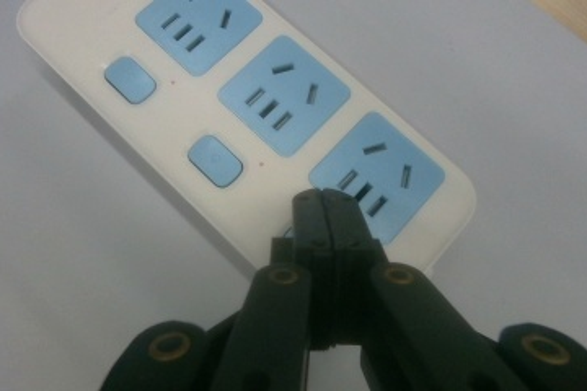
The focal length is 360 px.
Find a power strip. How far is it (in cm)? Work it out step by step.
Location: (250, 119)
Edges: (179, 191), (310, 41)
Span in the image = sqrt((310 - 179)^2 + (191 - 41)^2) = 199 px
Physical span ≈ 7.0 cm
Distance = focal length * physical span / span in the image = 360 * 7.0 / 199 = 12.7 cm
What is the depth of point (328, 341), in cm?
8.2
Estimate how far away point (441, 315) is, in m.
0.061
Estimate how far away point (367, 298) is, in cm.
7.5
